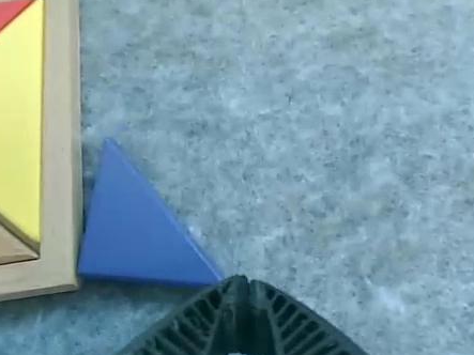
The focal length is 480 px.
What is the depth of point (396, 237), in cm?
16.0
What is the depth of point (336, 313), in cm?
15.3
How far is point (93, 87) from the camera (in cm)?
17.9
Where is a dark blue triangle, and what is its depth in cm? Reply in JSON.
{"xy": [134, 225], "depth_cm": 15.4}
